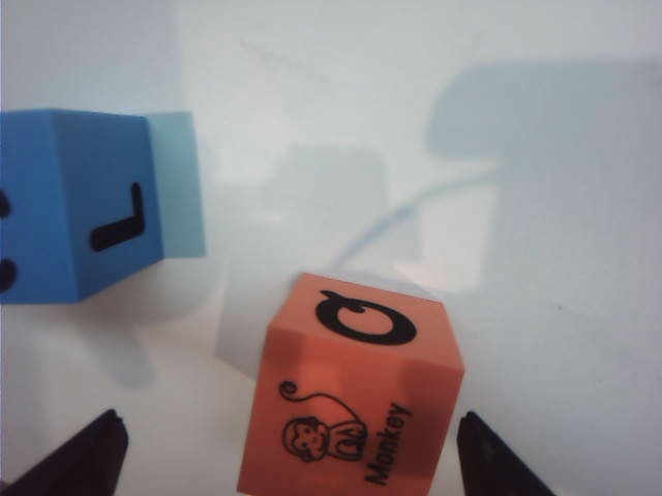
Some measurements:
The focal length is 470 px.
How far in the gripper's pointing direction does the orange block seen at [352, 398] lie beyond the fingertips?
Roughly 0.020 m ahead of the tips.
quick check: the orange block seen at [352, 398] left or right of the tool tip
Right!
